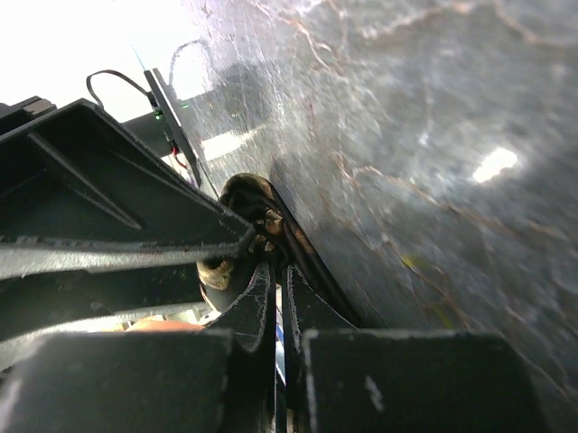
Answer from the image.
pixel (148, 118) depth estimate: 47.1 cm
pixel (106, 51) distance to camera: 61.2 cm
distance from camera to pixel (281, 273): 12.7 cm
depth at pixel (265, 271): 12.4 cm
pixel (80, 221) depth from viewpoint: 11.6 cm
